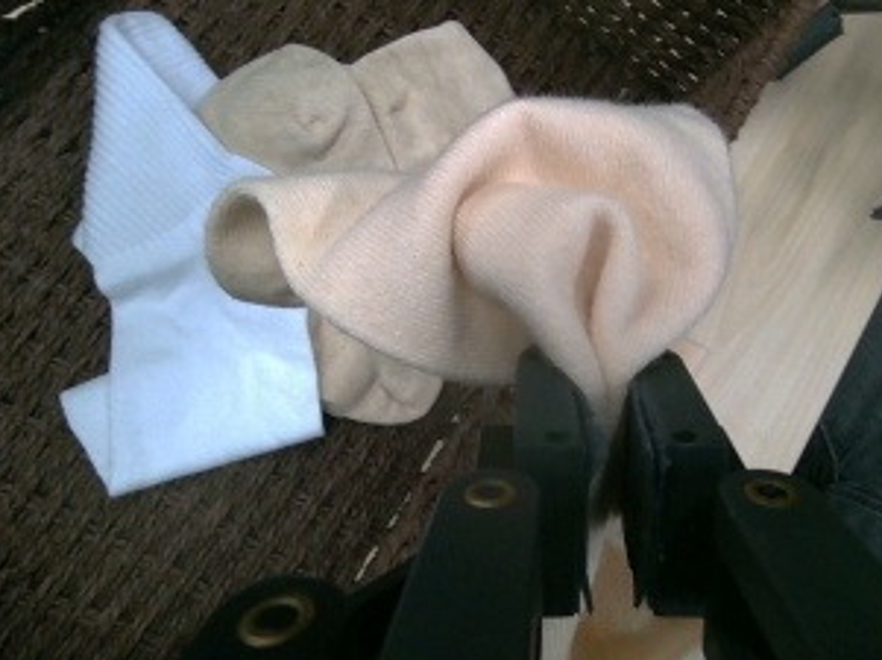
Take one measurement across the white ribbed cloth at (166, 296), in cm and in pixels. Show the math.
Physical size ≈ 16.9 cm
Edge pixels: (98, 45), (212, 464)
Apparent size = √((212 - 98)² + (464 - 45)²) = 434 px
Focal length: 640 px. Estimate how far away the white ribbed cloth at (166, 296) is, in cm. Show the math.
Distance = focal length · physical size / apparent size = 640 · 16.9 / 434 = 24.9 cm
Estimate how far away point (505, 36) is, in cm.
31.5
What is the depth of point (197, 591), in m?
0.255
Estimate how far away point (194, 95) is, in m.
0.261
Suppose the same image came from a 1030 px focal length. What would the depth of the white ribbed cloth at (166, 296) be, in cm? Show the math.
Distance = focal length · physical size / apparent size = 1030 · 16.9 / 434 = 40.1 cm
